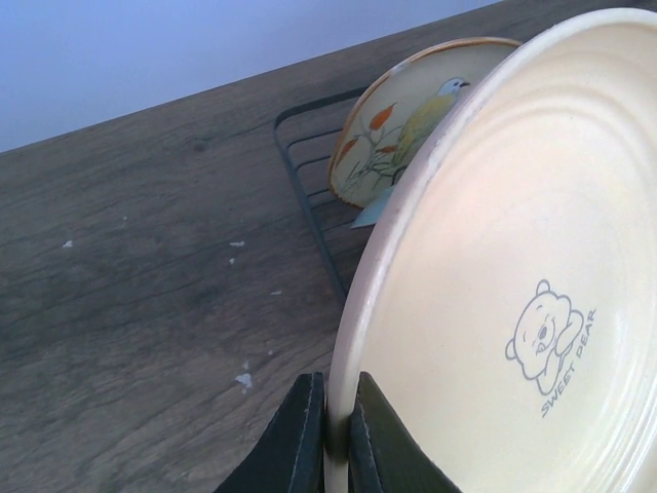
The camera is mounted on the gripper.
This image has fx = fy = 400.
1. How far away does the surface at [235, 38] sit from the point where this was shot?
48.6 centimeters
2. what depth is the bird-print plate at [411, 117] at
34.1 centimeters
3. How far away from the viewer does the surface at [554, 456] sit?
15.2 centimeters
